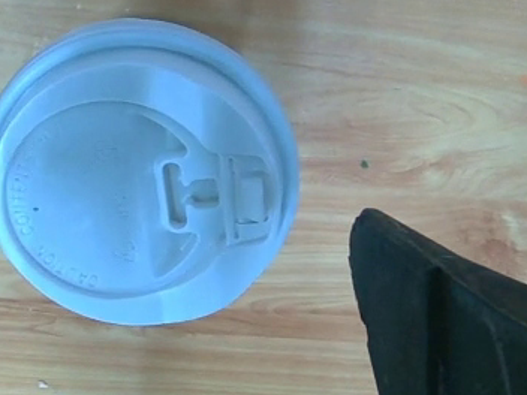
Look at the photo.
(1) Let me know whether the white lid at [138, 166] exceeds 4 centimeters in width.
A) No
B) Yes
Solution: B
